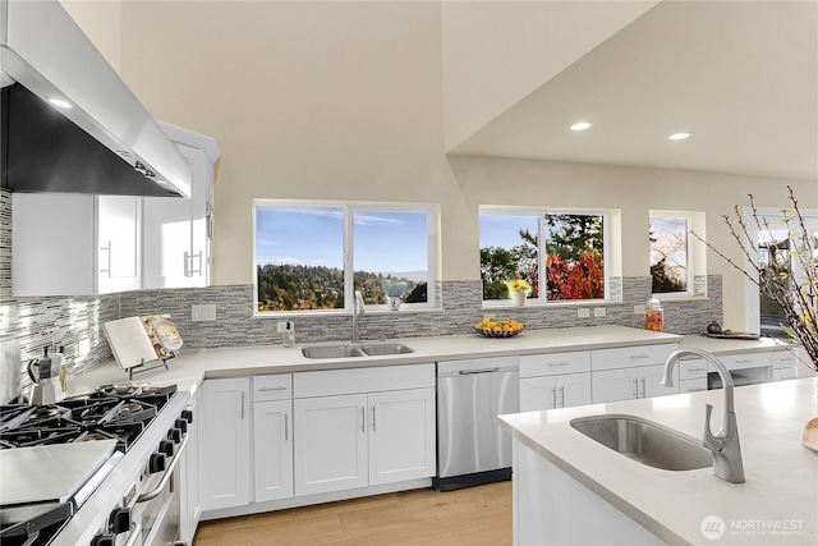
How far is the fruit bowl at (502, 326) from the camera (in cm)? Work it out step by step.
Opposite edges: (474, 326), (524, 330)
Actual span ≈ 37.6 cm
Apparent span = √((524 − 474)² + (330 − 326)²) = 50 px
Focal length ≈ 440 px
Depth = focal length × actual span / apparent span = 440 × 37.6 / 50 = 330.9 cm
